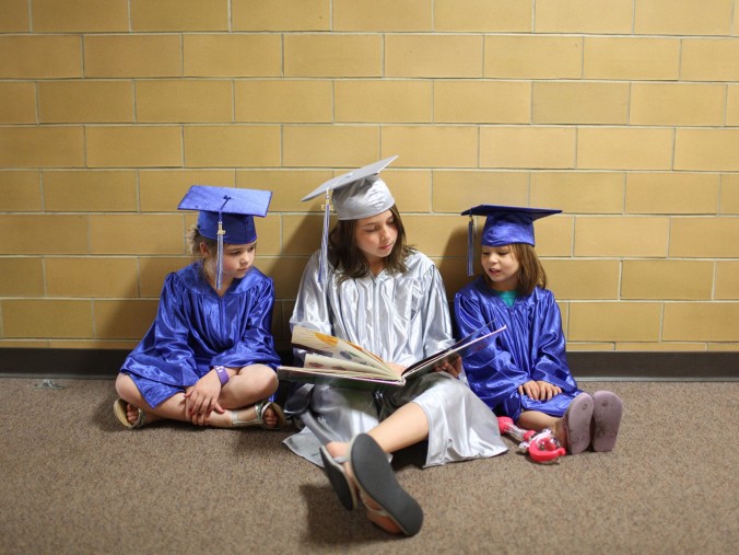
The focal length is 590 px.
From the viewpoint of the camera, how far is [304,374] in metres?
1.74

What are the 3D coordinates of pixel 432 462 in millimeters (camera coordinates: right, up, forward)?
(189, -555, 1781)

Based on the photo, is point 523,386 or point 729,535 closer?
point 729,535

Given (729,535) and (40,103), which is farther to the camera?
(40,103)

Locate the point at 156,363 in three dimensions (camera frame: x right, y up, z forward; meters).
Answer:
(-0.76, -0.31, 2.11)

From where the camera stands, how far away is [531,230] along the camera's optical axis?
7.39 feet

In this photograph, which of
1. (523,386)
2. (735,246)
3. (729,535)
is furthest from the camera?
(735,246)

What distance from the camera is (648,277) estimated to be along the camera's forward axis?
2.53 m

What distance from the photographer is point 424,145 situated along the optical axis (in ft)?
7.95

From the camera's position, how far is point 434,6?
234 centimetres

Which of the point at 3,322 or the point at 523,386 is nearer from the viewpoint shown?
the point at 523,386

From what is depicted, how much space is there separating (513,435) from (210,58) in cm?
184

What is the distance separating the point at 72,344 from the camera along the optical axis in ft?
8.46

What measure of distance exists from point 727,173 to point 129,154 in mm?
2478

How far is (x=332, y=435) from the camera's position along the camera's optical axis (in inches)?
73.1

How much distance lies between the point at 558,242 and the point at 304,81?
1242mm

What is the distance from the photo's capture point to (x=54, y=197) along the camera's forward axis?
247 centimetres

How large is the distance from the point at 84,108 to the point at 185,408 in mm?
1312

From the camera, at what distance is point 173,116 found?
241cm

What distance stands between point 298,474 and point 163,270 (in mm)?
1181

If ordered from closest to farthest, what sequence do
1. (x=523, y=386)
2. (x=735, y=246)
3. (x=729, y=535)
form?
(x=729, y=535) → (x=523, y=386) → (x=735, y=246)

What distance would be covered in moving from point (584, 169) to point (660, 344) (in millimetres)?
835

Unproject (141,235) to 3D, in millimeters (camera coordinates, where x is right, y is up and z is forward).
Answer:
(-962, 175, 2485)
